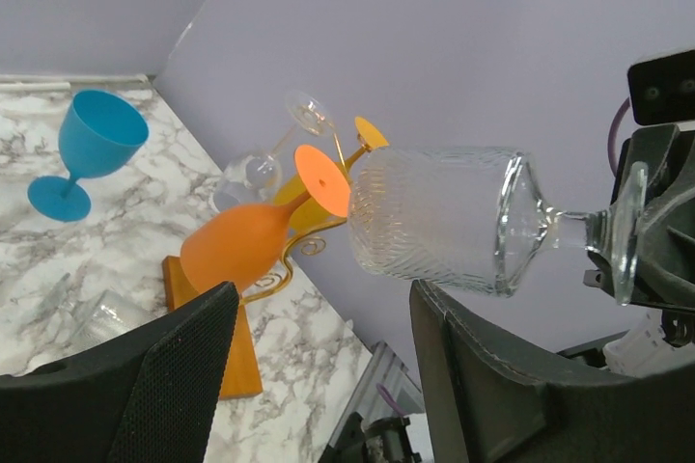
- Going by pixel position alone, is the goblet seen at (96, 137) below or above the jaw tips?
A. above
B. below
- A.
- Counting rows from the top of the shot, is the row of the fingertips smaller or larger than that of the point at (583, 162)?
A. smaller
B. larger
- B.
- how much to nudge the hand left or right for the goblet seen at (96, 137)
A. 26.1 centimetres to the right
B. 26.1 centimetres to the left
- B.
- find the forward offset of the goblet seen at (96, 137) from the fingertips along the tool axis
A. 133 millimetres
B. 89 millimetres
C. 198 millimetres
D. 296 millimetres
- D.
